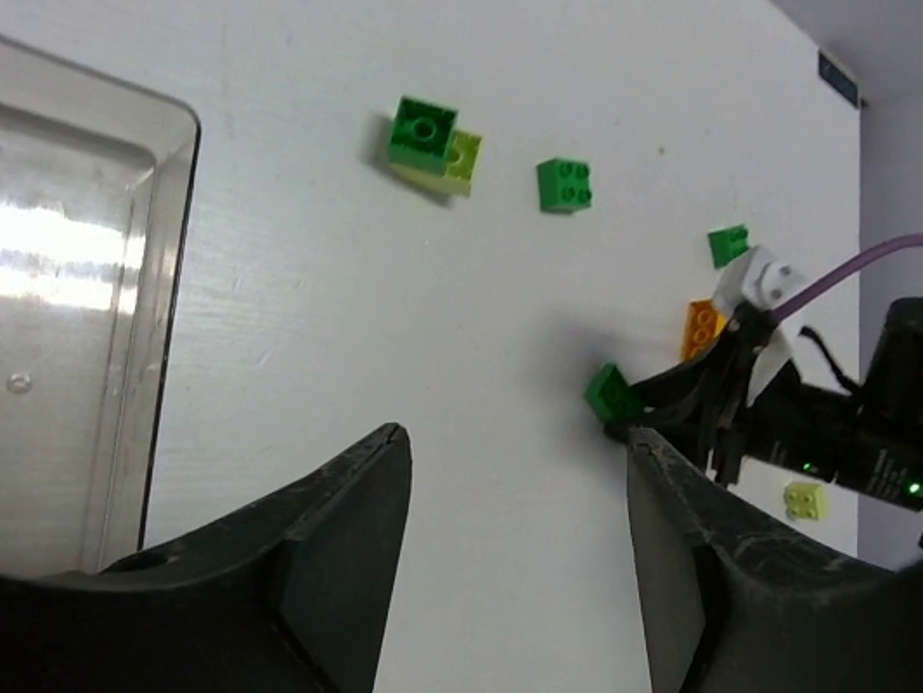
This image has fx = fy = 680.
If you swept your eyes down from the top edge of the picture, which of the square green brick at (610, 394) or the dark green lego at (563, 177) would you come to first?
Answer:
the dark green lego
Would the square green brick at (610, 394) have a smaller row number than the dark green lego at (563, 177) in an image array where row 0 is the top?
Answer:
no
